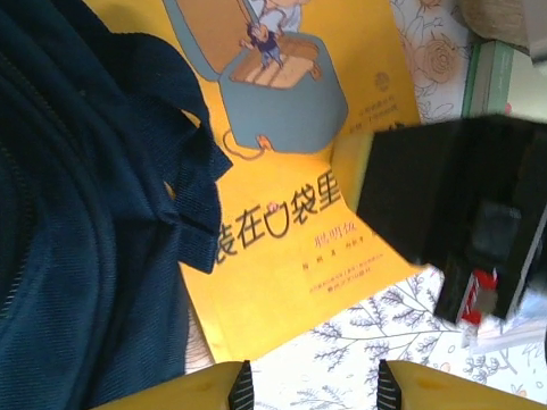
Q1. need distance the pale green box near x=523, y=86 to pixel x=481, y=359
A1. 18.6 centimeters

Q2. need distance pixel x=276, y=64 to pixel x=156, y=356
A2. 13.4 centimeters

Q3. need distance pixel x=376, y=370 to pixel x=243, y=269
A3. 11.3 centimeters

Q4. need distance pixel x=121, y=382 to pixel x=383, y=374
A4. 11.5 centimeters

